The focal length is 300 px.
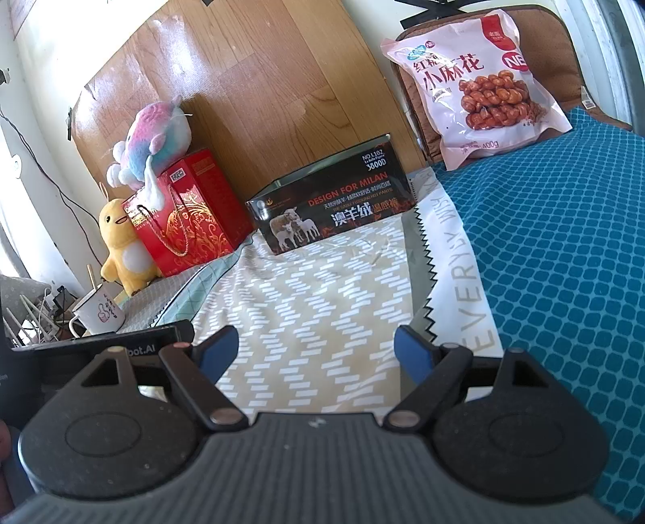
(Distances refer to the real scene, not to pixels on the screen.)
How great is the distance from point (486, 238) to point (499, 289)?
54 millimetres

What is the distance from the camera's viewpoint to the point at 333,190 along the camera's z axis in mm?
345

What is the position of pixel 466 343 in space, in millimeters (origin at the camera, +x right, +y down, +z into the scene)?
(85, 47, 147)

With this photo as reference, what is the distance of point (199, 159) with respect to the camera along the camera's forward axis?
1.654ft

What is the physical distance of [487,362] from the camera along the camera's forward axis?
0.268ft

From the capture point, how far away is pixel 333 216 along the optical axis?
36.1 centimetres

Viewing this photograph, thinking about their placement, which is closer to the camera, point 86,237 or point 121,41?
point 121,41

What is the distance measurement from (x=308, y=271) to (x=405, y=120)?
0.336m

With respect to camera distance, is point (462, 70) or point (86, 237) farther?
point (86, 237)

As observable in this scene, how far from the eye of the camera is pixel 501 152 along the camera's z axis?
0.323 metres

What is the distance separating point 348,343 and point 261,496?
167 mm

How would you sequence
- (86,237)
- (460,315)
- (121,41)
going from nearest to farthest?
(460,315) → (121,41) → (86,237)

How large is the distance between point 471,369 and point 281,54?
0.526m

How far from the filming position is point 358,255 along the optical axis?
0.293 metres

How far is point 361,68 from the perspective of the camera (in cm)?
41.3

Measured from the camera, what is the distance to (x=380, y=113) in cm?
46.3

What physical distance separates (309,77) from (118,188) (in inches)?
21.48

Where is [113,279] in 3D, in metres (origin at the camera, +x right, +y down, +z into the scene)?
(-0.466, 0.049, 0.587)

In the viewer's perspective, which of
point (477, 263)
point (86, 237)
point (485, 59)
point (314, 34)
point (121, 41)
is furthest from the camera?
point (86, 237)

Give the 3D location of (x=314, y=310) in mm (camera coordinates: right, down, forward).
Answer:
(0, 44, 250)

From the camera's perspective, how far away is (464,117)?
33.4 cm

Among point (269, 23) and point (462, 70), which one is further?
point (269, 23)

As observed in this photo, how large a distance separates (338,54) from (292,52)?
0.255 feet
